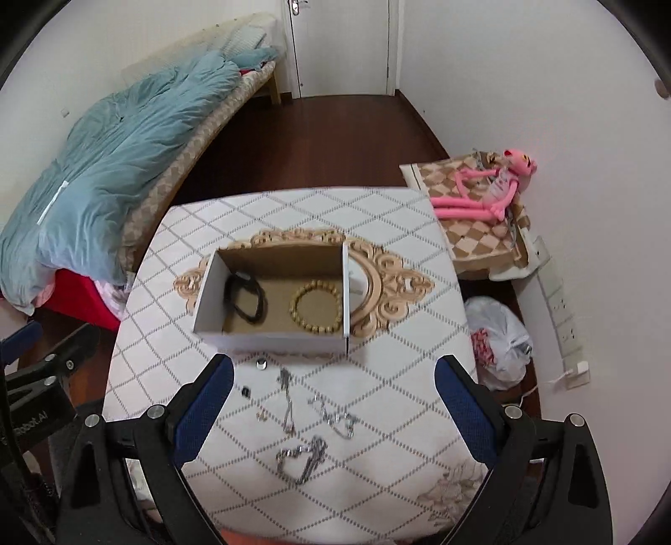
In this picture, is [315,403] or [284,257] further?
[284,257]

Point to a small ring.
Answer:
(262, 364)

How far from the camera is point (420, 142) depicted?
1.360m

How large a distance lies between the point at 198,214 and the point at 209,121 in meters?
0.620

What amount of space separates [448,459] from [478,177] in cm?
85.3

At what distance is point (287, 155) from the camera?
131.1cm

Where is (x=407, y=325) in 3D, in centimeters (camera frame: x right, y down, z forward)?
(9.7, 5.4, 32.6)

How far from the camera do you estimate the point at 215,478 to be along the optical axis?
228mm

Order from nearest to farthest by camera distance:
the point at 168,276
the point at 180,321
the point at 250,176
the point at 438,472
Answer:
the point at 438,472, the point at 180,321, the point at 168,276, the point at 250,176

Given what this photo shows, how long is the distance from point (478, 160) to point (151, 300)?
1.058 meters

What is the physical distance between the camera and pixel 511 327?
0.581 meters

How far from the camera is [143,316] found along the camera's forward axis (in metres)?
0.347

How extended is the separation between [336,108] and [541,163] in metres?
1.665

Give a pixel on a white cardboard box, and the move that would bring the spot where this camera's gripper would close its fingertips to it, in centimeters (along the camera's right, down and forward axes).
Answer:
(273, 342), offset (-6.7, 2.6, 14.2)

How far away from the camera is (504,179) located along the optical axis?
1.994ft

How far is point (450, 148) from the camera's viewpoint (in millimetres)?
1114

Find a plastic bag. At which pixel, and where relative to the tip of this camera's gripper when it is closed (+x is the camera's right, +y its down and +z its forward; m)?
[499, 340], offset (0.426, 0.107, 0.427)

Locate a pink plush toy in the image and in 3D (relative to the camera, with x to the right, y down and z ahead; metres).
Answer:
(491, 189), at (0.489, -0.296, 0.655)

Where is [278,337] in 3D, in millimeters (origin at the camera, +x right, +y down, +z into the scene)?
(-56, 54, 255)

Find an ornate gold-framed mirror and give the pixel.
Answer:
(378, 289)

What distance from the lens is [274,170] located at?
123.6 centimetres

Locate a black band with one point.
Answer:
[248, 300]

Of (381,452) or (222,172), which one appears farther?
(222,172)
